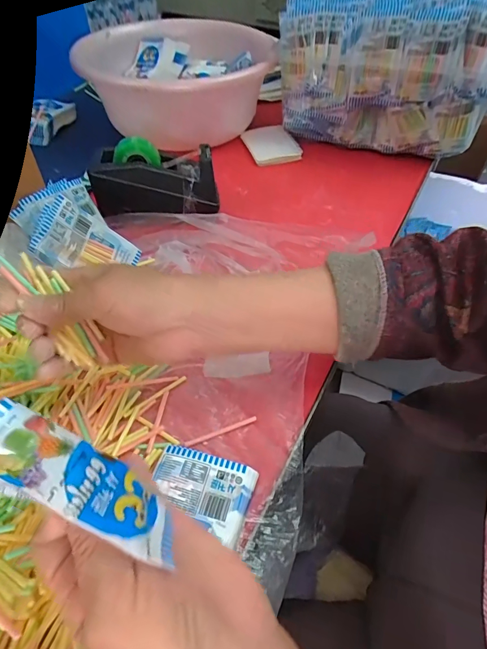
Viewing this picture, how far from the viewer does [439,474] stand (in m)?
0.35

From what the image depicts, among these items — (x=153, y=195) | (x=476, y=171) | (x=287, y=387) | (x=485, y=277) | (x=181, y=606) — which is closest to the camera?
(x=181, y=606)

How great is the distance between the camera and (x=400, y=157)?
663 mm

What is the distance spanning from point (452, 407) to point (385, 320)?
0.16 meters

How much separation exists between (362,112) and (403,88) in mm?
64

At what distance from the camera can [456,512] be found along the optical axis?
317 mm

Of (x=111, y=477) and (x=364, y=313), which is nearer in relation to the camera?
(x=111, y=477)

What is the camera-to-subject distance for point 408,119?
60.4 cm

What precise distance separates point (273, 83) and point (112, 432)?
33.18 inches

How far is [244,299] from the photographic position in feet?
0.86

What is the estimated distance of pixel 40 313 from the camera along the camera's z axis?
0.25 m

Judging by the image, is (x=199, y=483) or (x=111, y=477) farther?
(x=199, y=483)

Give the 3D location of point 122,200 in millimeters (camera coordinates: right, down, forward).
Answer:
(-151, -155, 477)

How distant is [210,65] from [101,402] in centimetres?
69.0

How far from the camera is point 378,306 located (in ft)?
0.89

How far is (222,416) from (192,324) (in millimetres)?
107

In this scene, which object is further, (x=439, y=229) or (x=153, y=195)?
(x=439, y=229)

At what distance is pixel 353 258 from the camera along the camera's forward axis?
0.947 feet

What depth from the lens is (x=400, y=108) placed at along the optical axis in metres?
0.60

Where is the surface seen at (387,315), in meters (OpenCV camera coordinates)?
(0.103, -0.007, 0.273)

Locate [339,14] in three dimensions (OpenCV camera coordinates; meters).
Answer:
(0.138, -0.447, 0.553)

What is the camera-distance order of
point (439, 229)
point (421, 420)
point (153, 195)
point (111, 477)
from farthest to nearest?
1. point (439, 229)
2. point (153, 195)
3. point (421, 420)
4. point (111, 477)

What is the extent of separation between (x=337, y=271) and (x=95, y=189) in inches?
13.07
